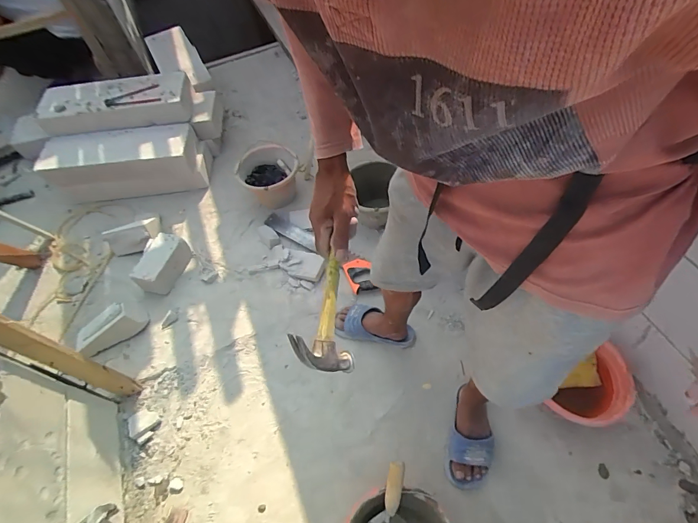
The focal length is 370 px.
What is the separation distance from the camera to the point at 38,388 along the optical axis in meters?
0.80

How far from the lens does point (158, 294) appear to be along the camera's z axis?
1276 millimetres

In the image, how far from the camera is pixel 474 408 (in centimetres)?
95.8

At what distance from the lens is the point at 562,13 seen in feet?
0.43

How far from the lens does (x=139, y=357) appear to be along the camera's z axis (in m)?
1.17

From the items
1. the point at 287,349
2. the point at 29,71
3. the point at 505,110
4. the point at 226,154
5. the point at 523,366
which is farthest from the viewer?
the point at 29,71

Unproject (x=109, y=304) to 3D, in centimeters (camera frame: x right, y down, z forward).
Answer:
(-75.9, 14.0, 119.2)

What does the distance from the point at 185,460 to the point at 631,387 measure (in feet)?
3.77

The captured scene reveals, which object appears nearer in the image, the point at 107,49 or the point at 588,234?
the point at 588,234

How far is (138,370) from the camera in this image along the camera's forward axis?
1125mm

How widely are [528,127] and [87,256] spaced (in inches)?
59.99

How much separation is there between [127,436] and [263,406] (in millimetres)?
366

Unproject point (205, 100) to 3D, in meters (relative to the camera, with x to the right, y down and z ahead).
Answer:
(-0.582, -0.656, 1.558)

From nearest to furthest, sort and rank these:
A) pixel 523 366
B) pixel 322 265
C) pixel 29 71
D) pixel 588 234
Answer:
pixel 588 234 → pixel 523 366 → pixel 322 265 → pixel 29 71

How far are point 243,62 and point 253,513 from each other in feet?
6.49

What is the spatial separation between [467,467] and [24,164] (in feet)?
6.61

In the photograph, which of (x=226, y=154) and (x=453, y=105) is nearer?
(x=453, y=105)

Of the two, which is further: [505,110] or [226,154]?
[226,154]

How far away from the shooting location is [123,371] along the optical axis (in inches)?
42.09

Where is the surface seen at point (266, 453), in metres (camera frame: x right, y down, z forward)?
(-0.223, 0.524, 0.999)

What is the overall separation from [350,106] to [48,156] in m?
1.60

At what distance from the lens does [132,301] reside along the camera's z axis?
3.921 ft

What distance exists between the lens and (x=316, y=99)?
47.9cm
